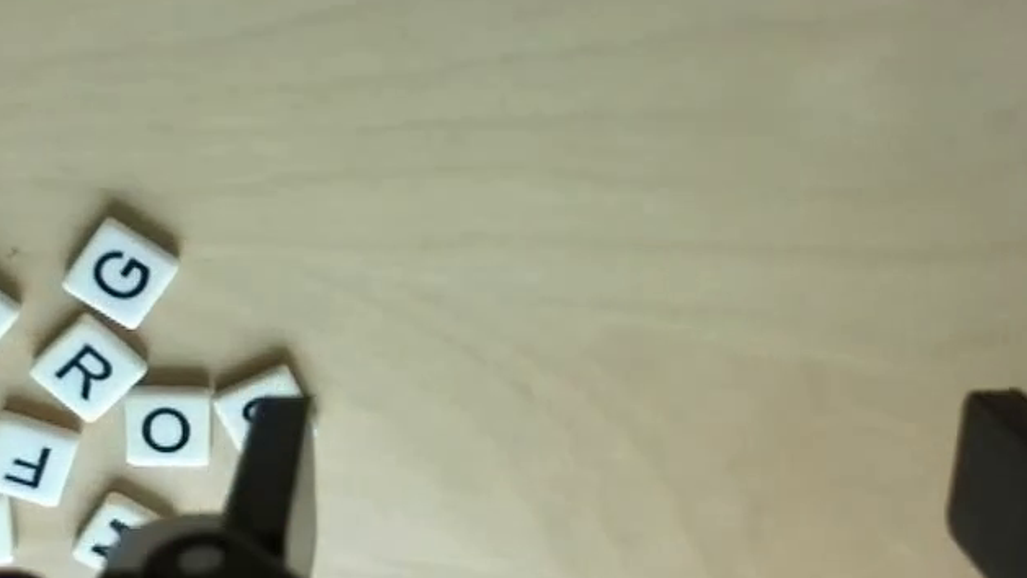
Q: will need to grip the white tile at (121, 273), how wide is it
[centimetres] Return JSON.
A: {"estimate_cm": 1.9}
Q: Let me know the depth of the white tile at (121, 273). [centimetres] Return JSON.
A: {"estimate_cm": 25.9}
